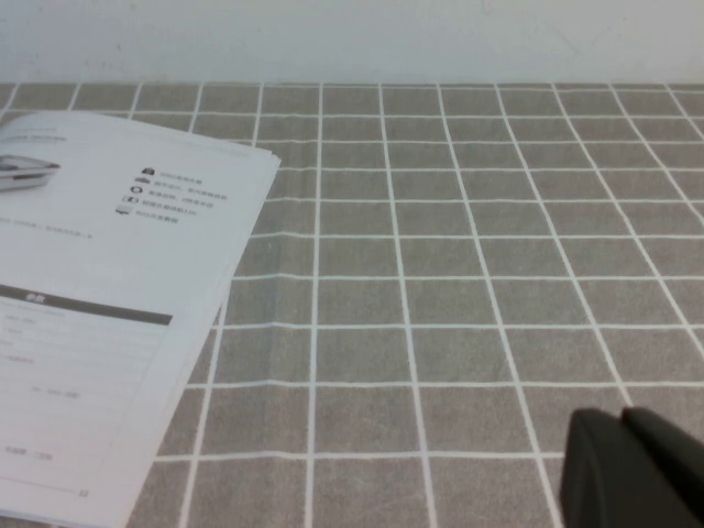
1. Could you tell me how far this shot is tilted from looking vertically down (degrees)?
~50°
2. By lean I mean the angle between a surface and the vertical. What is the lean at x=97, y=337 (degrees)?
~87°
